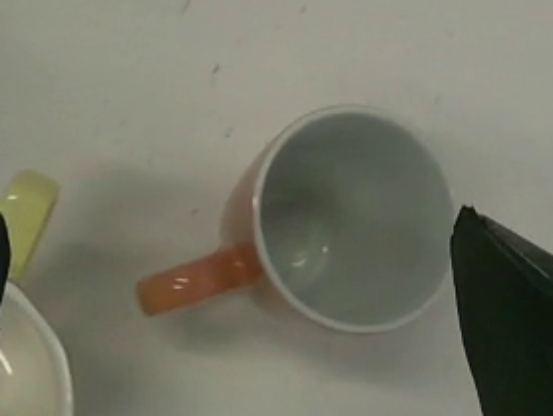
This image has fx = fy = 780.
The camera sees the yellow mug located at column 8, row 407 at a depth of 12.8 inches.
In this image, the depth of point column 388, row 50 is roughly 16.2 inches.
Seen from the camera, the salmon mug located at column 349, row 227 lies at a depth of 14.2 inches.
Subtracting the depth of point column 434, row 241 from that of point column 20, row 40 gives 2.2 inches.
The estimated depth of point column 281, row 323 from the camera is 14.6 inches.
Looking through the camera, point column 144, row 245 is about 14.0 inches away.
